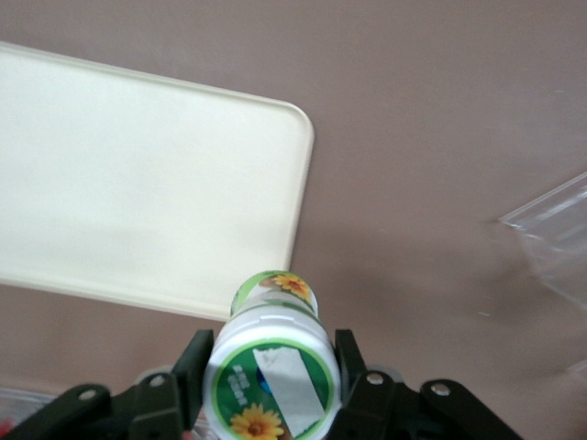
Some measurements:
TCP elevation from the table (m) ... 0.27
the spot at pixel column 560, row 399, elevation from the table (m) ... 0.00
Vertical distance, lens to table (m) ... 0.41
